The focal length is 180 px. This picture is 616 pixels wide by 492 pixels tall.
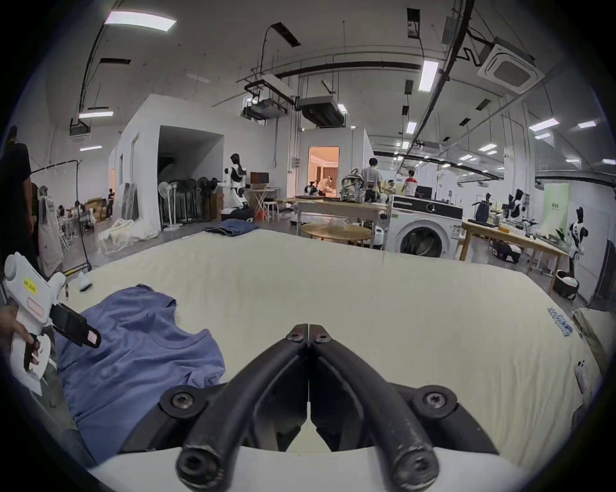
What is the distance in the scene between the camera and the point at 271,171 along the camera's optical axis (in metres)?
5.979

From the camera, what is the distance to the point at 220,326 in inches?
13.16

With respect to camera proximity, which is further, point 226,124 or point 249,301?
point 226,124

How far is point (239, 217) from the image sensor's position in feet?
11.636

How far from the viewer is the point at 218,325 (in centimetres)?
33.5

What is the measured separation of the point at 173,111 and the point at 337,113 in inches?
182.43

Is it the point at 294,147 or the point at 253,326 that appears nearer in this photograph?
the point at 253,326

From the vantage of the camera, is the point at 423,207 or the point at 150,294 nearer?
the point at 150,294

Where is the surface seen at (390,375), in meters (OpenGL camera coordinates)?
(0.143, -0.224, -0.243)

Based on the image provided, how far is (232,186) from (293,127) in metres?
3.645

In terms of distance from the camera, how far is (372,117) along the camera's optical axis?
704.4cm

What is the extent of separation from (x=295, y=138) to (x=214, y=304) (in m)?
6.629

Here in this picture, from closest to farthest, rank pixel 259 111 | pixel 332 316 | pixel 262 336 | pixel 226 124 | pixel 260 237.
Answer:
pixel 262 336, pixel 332 316, pixel 260 237, pixel 226 124, pixel 259 111

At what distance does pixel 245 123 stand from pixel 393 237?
5629mm

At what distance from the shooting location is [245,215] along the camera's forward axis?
11.909ft

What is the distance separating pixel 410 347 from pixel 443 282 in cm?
39.3

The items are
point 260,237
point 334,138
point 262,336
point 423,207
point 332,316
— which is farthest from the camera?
point 334,138

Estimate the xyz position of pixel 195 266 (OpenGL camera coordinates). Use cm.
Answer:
(-39.8, -7.1, -56.7)

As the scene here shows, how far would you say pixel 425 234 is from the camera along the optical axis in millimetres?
1238

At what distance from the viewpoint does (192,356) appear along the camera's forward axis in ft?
0.809

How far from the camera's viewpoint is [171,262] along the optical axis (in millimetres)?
563

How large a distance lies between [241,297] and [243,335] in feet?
0.446

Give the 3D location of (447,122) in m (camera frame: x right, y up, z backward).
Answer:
(6.530, 5.819, -5.544)
